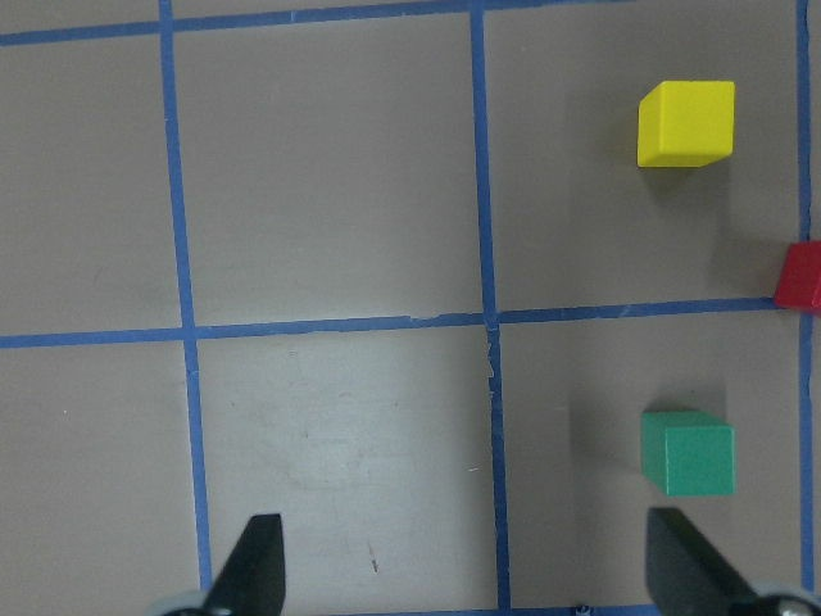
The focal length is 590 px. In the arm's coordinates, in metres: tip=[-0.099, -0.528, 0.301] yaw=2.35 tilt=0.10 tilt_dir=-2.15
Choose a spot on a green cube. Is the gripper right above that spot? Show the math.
Green cube: at (688, 445)
Going straight down, the gripper lands at: (442, 378)
Offset right in the picture: about 0.171 m
Offset up in the picture: about -0.043 m
Picture right, in the arm's axes = (cos(yaw), sin(yaw)) = (cos(2.35), sin(2.35)) = (-0.703, 0.711)
Picture up, in the arm's axes = (-sin(yaw), cos(yaw)) = (-0.711, -0.703)
Move = offset right * picture right + offset up * picture up = 0.171 * (-0.703, 0.711) + (-0.043) * (-0.711, -0.703) = (-0.090, 0.152) m
New position = tip + move = (-0.099, -0.528) + (-0.090, 0.152) = (-0.189, -0.376) m
Distance to move = sqrt((-0.090)^2 + 0.152^2) = 0.177 m
Lined up (within 0.02 m)? 0.177 >= 0.02, so no
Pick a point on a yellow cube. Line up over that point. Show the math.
Yellow cube: at (685, 116)
Going straight down, the gripper lands at: (442, 378)
Offset right in the picture: about 0.166 m
Offset up in the picture: about 0.183 m
Picture right, in the arm's axes = (cos(yaw), sin(yaw)) = (cos(2.35), sin(2.35)) = (-0.703, 0.711)
Picture up, in the arm's axes = (-sin(yaw), cos(yaw)) = (-0.711, -0.703)
Move = offset right * picture right + offset up * picture up = 0.166 * (-0.703, 0.711) + 0.183 * (-0.711, -0.703) = (-0.247, -0.011) m
New position = tip + move = (-0.099, -0.528) + (-0.247, -0.011) = (-0.346, -0.539) m
Distance to move = sqrt((-0.247)^2 + (-0.011)^2) = 0.247 m
Lined up to begin with (within 0.02 m)? 0.247 >= 0.02, so no
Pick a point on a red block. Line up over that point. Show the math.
Red block: at (799, 285)
Going straight down, the gripper lands at: (442, 378)
Offset right in the picture: about 0.258 m
Offset up in the picture: about 0.067 m
Picture right, in the arm's axes = (cos(yaw), sin(yaw)) = (cos(2.35), sin(2.35)) = (-0.703, 0.711)
Picture up, in the arm's axes = (-sin(yaw), cos(yaw)) = (-0.711, -0.703)
Move = offset right * picture right + offset up * picture up = 0.258 * (-0.703, 0.711) + 0.067 * (-0.711, -0.703) = (-0.229, 0.136) m
New position = tip + move = (-0.099, -0.528) + (-0.229, 0.136) = (-0.328, -0.392) m
Distance to move = sqrt((-0.229)^2 + 0.136^2) = 0.266 m
Lined up to begin with (within 0.02 m)? 0.266 >= 0.02, so no
